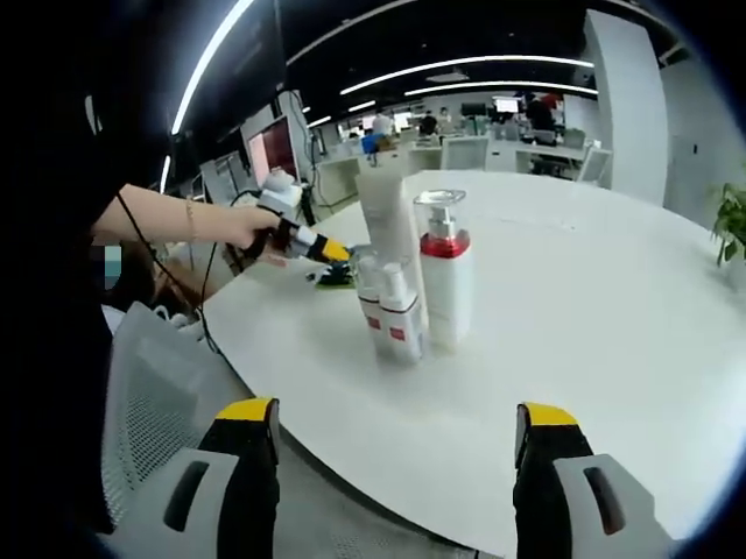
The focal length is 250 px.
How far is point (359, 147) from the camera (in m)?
2.784
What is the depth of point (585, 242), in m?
0.381
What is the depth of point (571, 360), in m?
0.207
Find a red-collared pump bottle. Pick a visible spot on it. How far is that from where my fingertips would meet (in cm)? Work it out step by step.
Where the fingertips would meet: pixel (407, 388), depth ≈ 12.8 cm
Red-collared pump bottle: pixel (447, 259), depth ≈ 19.4 cm
Forward = object depth - fingertip depth = 19.4 - 12.8 = 6.6 cm
Right of the fingertips ≈ 3.7 cm
Down from the fingertips ≈ -8.0 cm
Straight-line distance = sqrt(forward^2 + right^2 + down^2) = sqrt(6.6^2 + 3.7^2 + (-8.0)^2) = 11.0 cm
